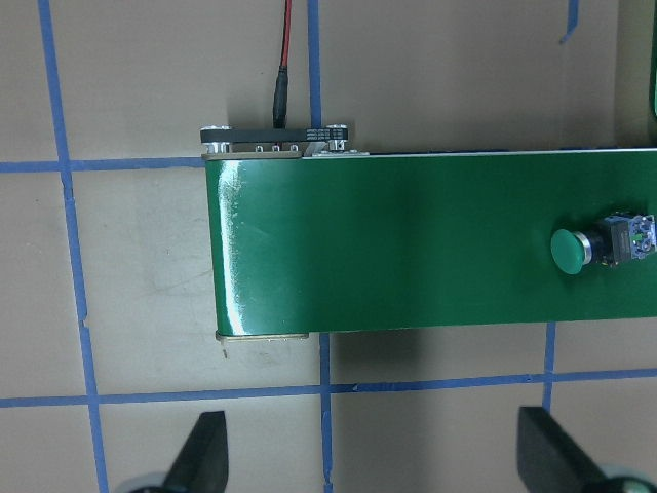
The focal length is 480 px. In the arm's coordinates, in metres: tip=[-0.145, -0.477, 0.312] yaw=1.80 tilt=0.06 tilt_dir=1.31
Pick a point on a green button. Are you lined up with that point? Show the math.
Green button: pixel (567, 249)
Where the gripper would land: (331, 275)
Gap right in the picture: about 0.198 m
Gap up in the picture: about 0.017 m
Picture right, in the arm's axes = (cos(yaw), sin(yaw)) = (cos(1.80), sin(1.80)) = (-0.227, 0.974)
Picture up, in the arm's axes = (-sin(yaw), cos(yaw)) = (-0.974, -0.227)
Move = gap right * picture right + gap up * picture up = 0.198 * (-0.227, 0.974) + 0.017 * (-0.974, -0.227) = (-0.062, 0.189) m
Goal = tip + move = (-0.145, -0.477) + (-0.062, 0.189) = (-0.207, -0.288) m
Distance to move = sqrt((-0.062)^2 + 0.189^2) = 0.199 m
Lined up (within 0.02 m)? 0.199 >= 0.02, so no
